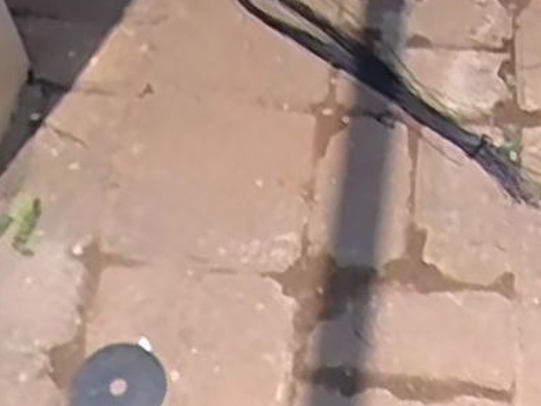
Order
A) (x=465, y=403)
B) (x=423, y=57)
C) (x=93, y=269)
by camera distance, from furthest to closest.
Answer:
(x=423, y=57) > (x=93, y=269) > (x=465, y=403)

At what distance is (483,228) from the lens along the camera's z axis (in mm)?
1000

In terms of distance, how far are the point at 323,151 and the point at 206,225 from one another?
0.159 m

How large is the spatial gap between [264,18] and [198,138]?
7.95 inches

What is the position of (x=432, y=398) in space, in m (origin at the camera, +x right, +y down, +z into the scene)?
(0.154, 0.186, 0.893)

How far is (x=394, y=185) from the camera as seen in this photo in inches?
41.03

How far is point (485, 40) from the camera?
3.794 ft

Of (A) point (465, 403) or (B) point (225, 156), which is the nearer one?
(A) point (465, 403)

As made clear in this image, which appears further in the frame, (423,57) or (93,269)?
(423,57)

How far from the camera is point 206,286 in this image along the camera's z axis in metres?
0.984

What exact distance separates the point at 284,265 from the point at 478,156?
25.2 centimetres

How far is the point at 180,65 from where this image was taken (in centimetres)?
116.2

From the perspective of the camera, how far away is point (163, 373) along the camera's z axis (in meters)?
0.937

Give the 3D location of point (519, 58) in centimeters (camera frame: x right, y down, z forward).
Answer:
(30.4, -17.7, 113.7)

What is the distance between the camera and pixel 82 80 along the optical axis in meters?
1.157

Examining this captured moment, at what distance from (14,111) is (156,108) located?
0.158 m

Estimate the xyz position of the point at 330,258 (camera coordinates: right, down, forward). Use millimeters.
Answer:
(63, 59, 996)

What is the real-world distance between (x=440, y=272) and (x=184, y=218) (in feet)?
0.930

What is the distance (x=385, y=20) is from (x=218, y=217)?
34.3cm

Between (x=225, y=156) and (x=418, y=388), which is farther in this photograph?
(x=225, y=156)

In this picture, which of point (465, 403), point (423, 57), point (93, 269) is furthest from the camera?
point (423, 57)

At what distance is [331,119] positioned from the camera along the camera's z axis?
1104 millimetres

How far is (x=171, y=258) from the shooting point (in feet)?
3.301
